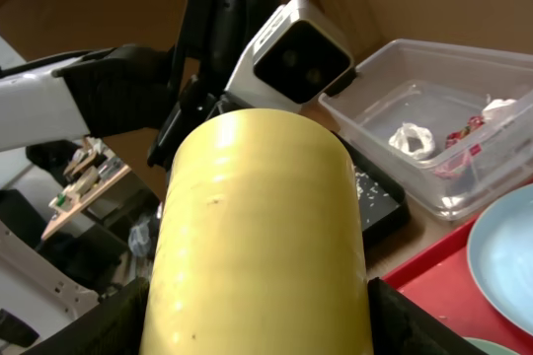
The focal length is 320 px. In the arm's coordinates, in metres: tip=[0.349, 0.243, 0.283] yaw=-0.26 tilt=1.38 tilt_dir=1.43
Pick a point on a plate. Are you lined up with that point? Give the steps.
Plate: at (523, 236)
Where the gripper would land, going straight down: (257, 294)
Offset right in the image: about 0.144 m
Offset up in the image: about 0.173 m
Image right, in the arm's axes = (cos(yaw), sin(yaw)) = (cos(-0.26), sin(-0.26)) = (0.966, -0.257)
Image up, in the arm's axes = (-sin(yaw), cos(yaw)) = (0.257, 0.966)
Move = offset right * image right + offset up * image up = 0.144 * (0.966, -0.257) + 0.173 * (0.257, 0.966) = (0.184, 0.130) m
Target = tip + move = (0.349, 0.243) + (0.184, 0.130) = (0.533, 0.373) m
Length of the move = sqrt(0.184^2 + 0.130^2) = 0.225 m
Lined up (within 0.02 m)? 0.225 >= 0.02, so no
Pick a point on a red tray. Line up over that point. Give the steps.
Red tray: at (431, 279)
Where the gripper would land, going straight down: (257, 294)
Offset right in the image: about 0.044 m
Offset up in the image: about 0.162 m
Image right, in the arm's axes = (cos(yaw), sin(yaw)) = (cos(-0.26), sin(-0.26)) = (0.966, -0.257)
Image up, in the arm's axes = (-sin(yaw), cos(yaw)) = (0.257, 0.966)
Move = offset right * image right + offset up * image up = 0.044 * (0.966, -0.257) + 0.162 * (0.257, 0.966) = (0.084, 0.145) m
Target = tip + move = (0.349, 0.243) + (0.084, 0.145) = (0.433, 0.388) m
Length of the move = sqrt(0.084^2 + 0.145^2) = 0.168 m
Lined up already (within 0.02 m)? 0.168 >= 0.02, so no
